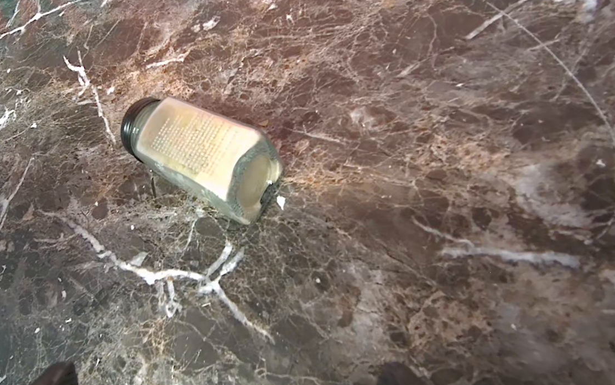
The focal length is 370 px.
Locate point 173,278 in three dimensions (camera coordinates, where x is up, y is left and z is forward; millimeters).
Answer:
(-50, 83, 220)

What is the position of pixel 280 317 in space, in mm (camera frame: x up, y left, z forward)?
(-60, 16, 197)

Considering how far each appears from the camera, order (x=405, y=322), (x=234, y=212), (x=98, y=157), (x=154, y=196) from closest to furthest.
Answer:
(x=405, y=322)
(x=234, y=212)
(x=154, y=196)
(x=98, y=157)

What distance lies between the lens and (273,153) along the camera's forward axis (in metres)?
0.207

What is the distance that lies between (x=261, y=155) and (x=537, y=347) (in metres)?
0.136

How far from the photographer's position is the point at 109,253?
0.788 ft

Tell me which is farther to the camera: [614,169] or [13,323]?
[13,323]

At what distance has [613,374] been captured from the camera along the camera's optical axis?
6.42 inches

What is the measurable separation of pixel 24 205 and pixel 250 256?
23.0 centimetres

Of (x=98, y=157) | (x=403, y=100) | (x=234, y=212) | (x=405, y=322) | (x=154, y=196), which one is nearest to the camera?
(x=405, y=322)

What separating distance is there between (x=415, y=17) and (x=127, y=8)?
291mm

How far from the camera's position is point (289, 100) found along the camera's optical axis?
249 millimetres

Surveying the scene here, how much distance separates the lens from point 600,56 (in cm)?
20.9

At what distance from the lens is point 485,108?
0.213 metres

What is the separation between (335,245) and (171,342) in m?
0.106

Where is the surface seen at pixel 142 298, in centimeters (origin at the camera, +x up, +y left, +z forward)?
(-6.3, 10.4, 22.0)

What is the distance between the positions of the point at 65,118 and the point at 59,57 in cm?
10.1

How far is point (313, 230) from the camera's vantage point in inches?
8.27

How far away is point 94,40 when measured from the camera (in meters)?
0.354

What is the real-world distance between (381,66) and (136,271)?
19.7cm

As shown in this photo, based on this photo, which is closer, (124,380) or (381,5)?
(124,380)

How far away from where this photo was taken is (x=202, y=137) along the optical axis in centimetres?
19.8

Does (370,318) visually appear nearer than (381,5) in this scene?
Yes
